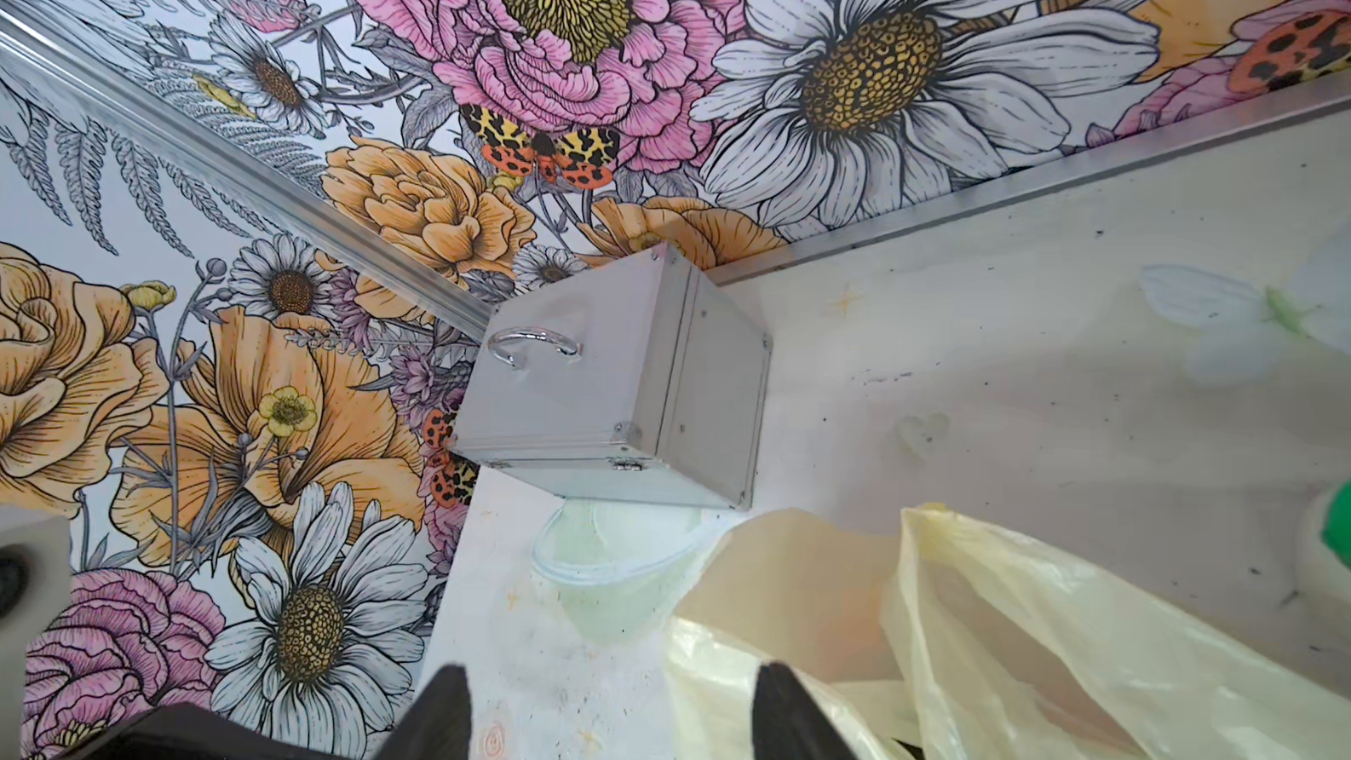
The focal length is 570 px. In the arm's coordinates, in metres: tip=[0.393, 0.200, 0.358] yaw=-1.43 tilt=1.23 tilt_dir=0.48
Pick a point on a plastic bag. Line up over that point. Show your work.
Plastic bag: at (969, 645)
Going straight down, the gripper lands at: (932, 753)
Error right in the picture ≈ 0.018 m
Error up in the picture ≈ 0.032 m
Picture right, in the arm's axes = (cos(yaw), sin(yaw)) = (cos(-1.43), sin(-1.43)) = (0.140, -0.990)
Picture up, in the arm's axes = (-sin(yaw), cos(yaw)) = (0.990, 0.140)
Move = error right · picture right + error up · picture up = 0.018 · (0.140, -0.990) + 0.032 · (0.990, 0.140) = (0.034, -0.013) m
Goal = tip + move = (0.393, 0.200) + (0.034, -0.013) = (0.427, 0.187) m
Distance to move = √(0.034² + (-0.013)²) = 0.036 m
Already lined up (within 0.02 m)? 0.036 ≥ 0.02, so no
